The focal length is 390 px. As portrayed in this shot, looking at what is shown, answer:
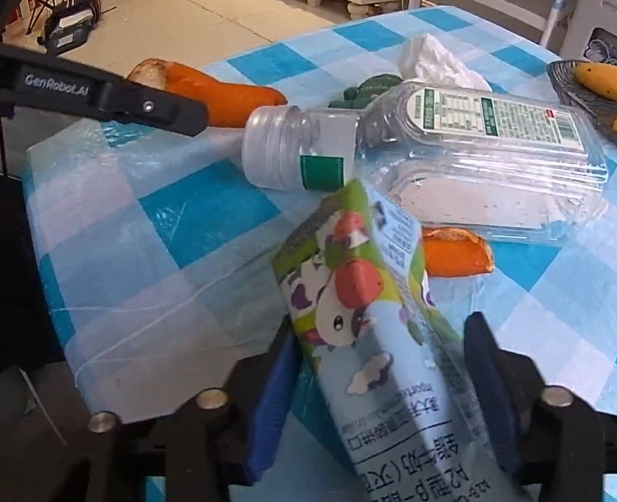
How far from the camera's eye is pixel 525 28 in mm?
1103

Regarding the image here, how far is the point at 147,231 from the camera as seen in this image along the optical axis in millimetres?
175

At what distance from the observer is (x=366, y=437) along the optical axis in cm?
8.7

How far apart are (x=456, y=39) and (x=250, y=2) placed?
1.683 meters

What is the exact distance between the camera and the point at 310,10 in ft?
4.941

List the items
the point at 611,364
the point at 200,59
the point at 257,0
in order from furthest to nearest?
the point at 257,0 > the point at 200,59 > the point at 611,364

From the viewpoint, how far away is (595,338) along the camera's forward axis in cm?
13.7

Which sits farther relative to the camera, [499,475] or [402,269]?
[402,269]

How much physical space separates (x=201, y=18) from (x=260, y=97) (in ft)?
5.603

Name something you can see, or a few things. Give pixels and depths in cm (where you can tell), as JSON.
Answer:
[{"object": "milk carton", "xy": [366, 349], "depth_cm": 9.2}, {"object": "peel", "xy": [243, 100], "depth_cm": 19.3}, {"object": "clear plastic bottle", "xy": [448, 147]}]

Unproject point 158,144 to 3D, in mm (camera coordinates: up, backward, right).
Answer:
(61, -215, -92)

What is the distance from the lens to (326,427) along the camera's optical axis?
0.403 feet

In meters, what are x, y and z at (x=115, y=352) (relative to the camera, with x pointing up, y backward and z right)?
(-0.040, -0.137, -0.078)

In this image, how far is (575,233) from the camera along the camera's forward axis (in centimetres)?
17.6

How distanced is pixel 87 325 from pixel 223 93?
5.12 inches

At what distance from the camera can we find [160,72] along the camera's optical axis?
17.0 centimetres

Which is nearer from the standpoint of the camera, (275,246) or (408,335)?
(408,335)
